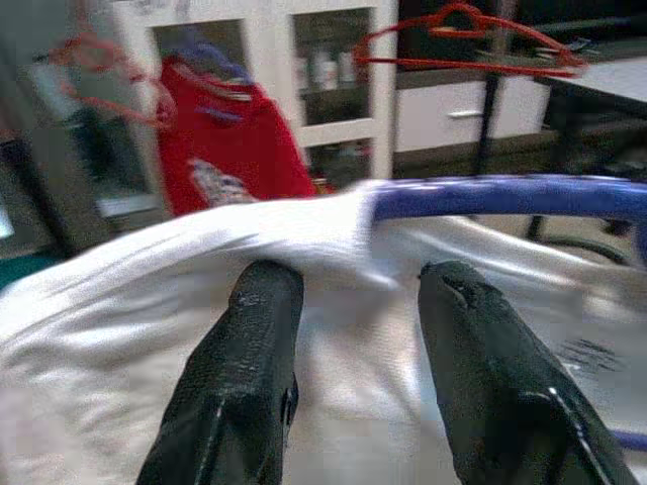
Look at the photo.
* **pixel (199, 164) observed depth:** 62.6 cm
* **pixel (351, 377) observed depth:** 11.3 cm
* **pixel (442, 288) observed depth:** 8.4 cm
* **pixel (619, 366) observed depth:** 11.5 cm
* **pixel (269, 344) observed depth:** 6.6 cm
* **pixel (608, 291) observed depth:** 11.1 cm
